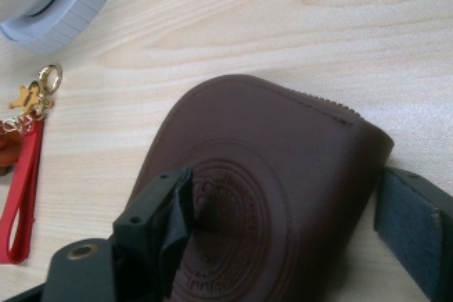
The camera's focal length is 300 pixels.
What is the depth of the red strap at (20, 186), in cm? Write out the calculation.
Physical size ≈ 9.1 cm
Endpoints: (8, 262), (29, 131)
Size in pixels = √((29 - 8)² + (262 - 131)²) = 133 px
Depth = focal length · physical size / size in pixels = 300 · 9.1 / 133 = 20.5 cm
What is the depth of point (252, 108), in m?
0.10
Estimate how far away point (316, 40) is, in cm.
13.3
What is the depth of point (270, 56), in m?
0.14
